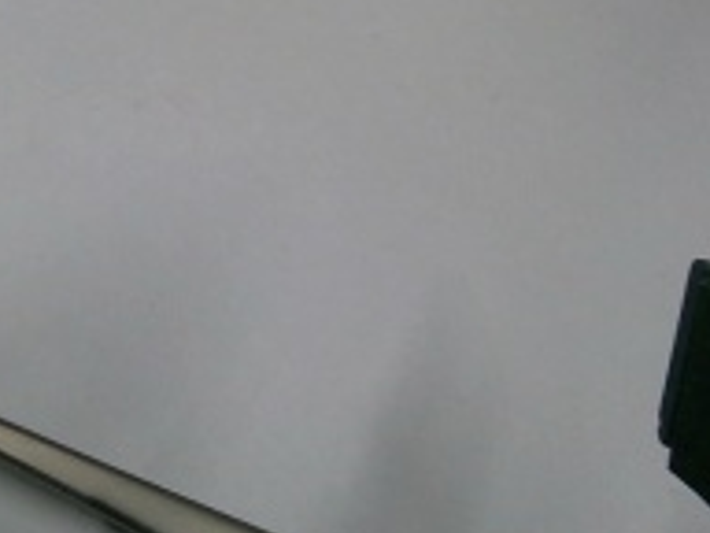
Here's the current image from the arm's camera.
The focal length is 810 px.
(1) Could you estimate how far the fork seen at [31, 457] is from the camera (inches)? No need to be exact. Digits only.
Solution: 5
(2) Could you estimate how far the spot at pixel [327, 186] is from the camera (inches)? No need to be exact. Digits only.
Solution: 8
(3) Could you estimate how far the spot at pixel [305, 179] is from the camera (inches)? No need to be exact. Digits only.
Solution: 8
